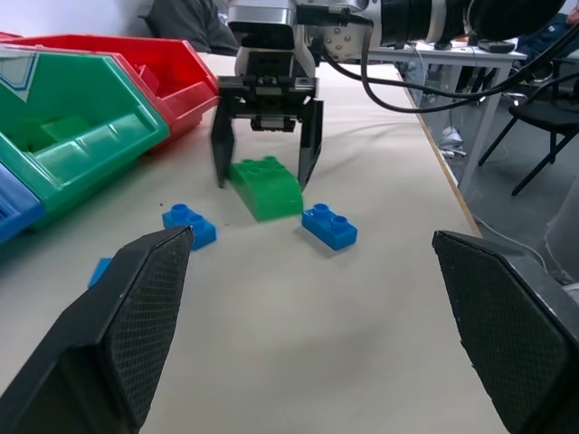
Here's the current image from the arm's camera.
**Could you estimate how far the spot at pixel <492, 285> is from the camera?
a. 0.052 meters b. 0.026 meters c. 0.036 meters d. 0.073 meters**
d.

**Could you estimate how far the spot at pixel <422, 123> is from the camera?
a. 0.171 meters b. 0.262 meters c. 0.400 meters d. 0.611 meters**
c.

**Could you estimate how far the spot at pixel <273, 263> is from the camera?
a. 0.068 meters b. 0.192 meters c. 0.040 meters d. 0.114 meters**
b.

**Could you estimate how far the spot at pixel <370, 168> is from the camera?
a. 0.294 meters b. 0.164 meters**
a.

